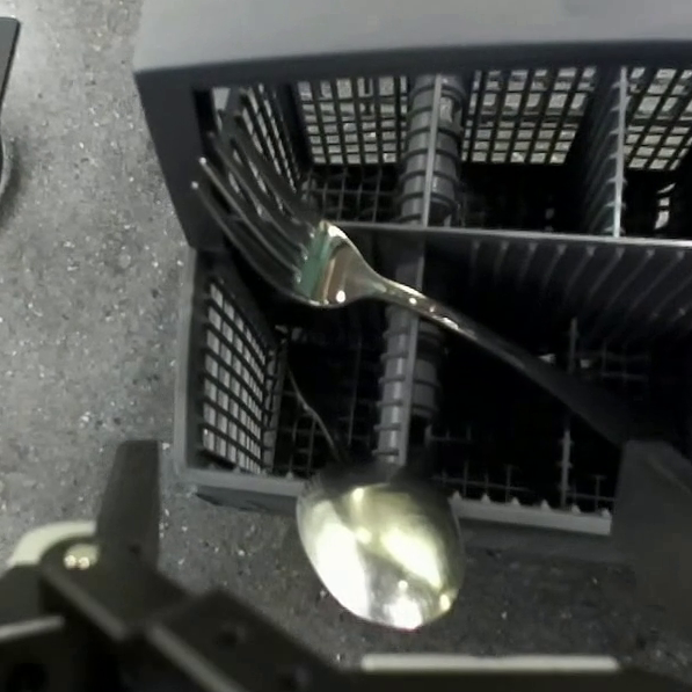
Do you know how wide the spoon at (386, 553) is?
Around 3.8 cm

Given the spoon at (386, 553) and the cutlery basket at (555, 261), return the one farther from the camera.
The cutlery basket

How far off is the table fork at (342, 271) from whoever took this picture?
Around 22.2 cm

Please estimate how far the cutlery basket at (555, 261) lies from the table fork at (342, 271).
Around 6.0 cm

